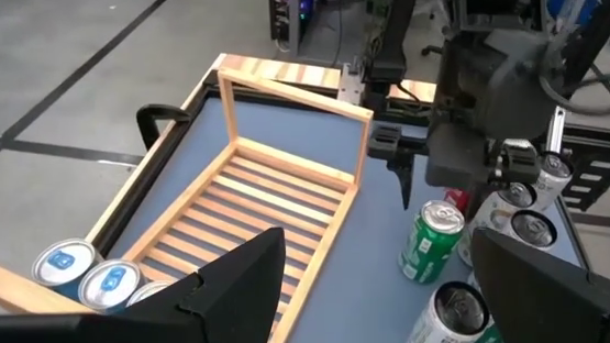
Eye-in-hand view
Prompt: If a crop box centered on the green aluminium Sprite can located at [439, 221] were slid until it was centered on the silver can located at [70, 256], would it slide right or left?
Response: left

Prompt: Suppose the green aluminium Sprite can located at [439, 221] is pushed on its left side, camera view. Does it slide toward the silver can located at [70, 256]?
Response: no

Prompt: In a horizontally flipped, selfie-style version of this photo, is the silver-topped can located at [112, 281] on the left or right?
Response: right

